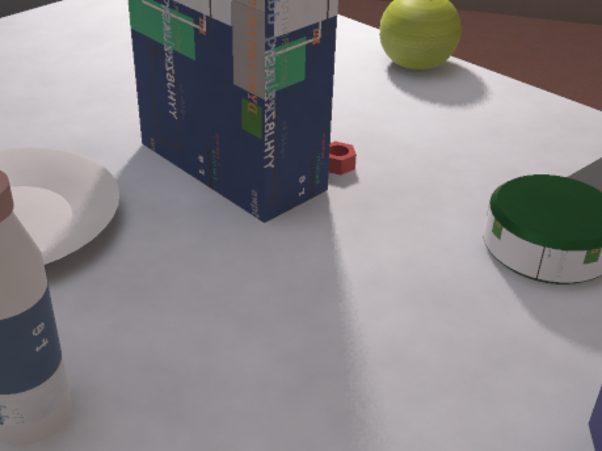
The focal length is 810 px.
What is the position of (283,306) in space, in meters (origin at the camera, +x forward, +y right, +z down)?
(0.504, -0.011, 0.050)

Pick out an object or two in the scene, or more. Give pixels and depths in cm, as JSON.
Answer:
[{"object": "nut", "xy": [341, 157], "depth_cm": 62.4}, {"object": "can", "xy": [552, 228], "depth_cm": 51.9}, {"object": "bottle", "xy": [1, 308], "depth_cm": 35.8}]

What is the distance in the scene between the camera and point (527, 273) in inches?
20.73

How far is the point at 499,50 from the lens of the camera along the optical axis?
2.487m

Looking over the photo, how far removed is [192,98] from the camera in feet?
1.895

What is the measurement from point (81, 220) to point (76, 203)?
0.027 meters

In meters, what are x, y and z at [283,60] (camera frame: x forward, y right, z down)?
(0.513, -0.011, -0.104)

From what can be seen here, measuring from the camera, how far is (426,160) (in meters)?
0.650

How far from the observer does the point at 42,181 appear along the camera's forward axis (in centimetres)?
59.9

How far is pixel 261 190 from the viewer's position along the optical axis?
1.836 ft

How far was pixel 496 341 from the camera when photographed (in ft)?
1.589

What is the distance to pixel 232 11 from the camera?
50.4cm
